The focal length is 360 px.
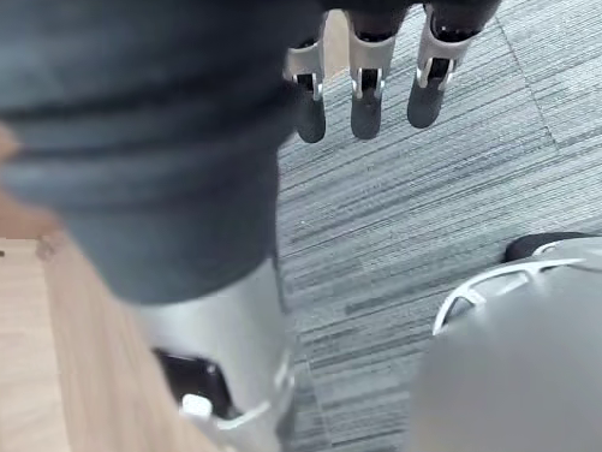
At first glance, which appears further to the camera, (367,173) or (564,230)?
(367,173)

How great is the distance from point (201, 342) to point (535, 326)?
0.181 meters

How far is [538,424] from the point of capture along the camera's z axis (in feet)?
0.390

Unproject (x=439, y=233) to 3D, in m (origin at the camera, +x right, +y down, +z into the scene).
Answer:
(0.215, 0.012, 0.555)

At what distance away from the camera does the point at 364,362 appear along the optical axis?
585 millimetres

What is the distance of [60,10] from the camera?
35 mm

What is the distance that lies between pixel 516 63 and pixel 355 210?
0.334m

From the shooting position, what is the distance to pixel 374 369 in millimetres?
578

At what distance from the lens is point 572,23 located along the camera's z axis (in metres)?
0.503

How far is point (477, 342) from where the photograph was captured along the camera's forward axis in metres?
0.193

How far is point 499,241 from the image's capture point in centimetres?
52.2

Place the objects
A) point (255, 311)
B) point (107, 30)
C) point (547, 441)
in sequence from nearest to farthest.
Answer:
point (107, 30) < point (255, 311) < point (547, 441)

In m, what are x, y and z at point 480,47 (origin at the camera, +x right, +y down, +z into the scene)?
(0.281, -0.280, 0.548)

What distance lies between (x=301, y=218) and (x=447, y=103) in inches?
12.10

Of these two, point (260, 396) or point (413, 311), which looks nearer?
point (260, 396)

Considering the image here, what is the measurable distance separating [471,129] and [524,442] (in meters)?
0.521

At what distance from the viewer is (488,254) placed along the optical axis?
52.7 cm

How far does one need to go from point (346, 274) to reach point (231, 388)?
21.67 inches

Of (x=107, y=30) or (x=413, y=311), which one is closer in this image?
(x=107, y=30)

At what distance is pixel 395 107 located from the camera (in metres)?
0.595

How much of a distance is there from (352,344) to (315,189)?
269 millimetres

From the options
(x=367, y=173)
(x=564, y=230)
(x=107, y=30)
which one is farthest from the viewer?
(x=367, y=173)

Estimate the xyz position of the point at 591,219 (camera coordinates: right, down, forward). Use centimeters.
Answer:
(40.3, -0.9, 48.2)
